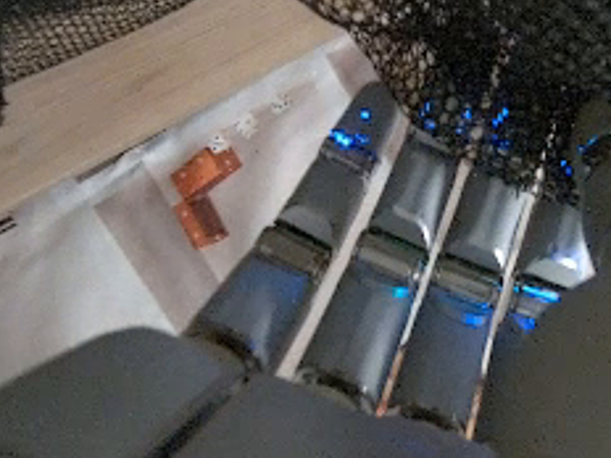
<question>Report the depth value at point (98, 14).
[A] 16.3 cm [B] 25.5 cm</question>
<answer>[B]</answer>
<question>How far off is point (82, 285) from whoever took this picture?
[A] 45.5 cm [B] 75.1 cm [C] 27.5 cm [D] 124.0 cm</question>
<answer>[A]</answer>
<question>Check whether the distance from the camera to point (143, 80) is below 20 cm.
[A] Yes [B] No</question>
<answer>[B]</answer>
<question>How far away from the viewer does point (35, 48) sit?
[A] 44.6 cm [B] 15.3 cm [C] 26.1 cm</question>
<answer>[C]</answer>
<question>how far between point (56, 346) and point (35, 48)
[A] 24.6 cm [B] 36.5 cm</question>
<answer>[A]</answer>
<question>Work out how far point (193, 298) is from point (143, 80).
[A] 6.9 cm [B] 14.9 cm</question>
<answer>[B]</answer>
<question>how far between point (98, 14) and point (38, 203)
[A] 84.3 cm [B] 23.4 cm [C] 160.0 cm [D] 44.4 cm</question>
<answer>[B]</answer>
